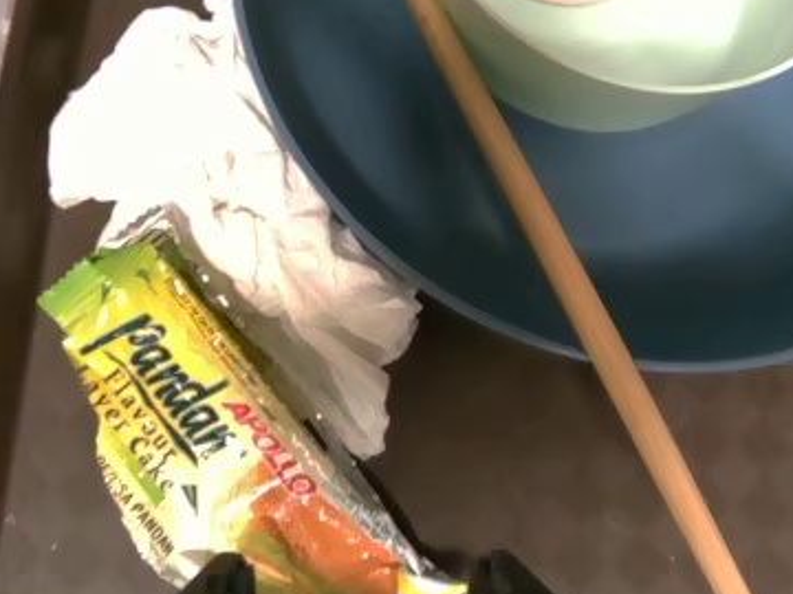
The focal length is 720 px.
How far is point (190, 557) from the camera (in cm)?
18.3
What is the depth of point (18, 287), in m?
0.196
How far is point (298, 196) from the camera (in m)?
0.168
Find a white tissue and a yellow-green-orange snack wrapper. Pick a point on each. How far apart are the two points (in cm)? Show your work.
White tissue: pixel (161, 130), depth ~ 18.2 cm
Yellow-green-orange snack wrapper: pixel (225, 480), depth ~ 18.6 cm
Offset in the image plane ~ 9.1 cm
Depth offset = 18.6 - 18.2 = 0.4 cm
Straight-line distance = sqrt(offset in the image plane**2 + depth offset**2) = sqrt(9.1**2 + 0.4**2) = 9.1 cm
